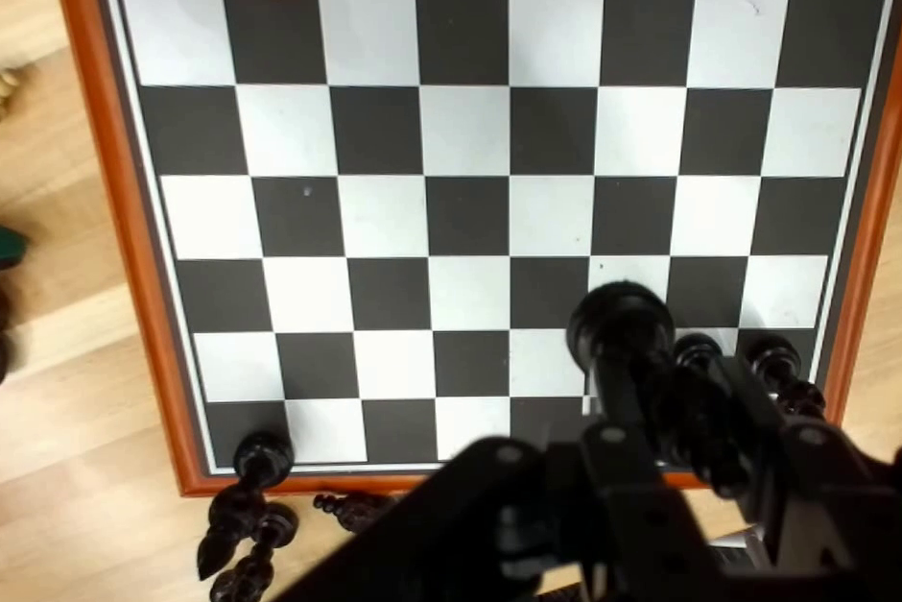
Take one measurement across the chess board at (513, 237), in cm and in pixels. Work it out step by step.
Physical size ≈ 36.7 cm
Edge pixels: (121, 237), (877, 237)
Apparent size = 877 − 121 = 756 px
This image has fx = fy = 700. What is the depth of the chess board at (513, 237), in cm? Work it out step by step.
Distance = focal length × physical size ÷ apparent size = 700 × 36.7 ÷ 756 = 34.0 cm
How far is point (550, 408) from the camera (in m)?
0.380
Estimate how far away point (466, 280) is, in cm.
34.8
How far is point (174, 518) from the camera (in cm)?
42.7
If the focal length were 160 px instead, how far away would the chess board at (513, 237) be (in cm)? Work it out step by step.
Distance = focal length × physical size ÷ apparent size = 160 × 36.7 ÷ 756 = 7.8 cm
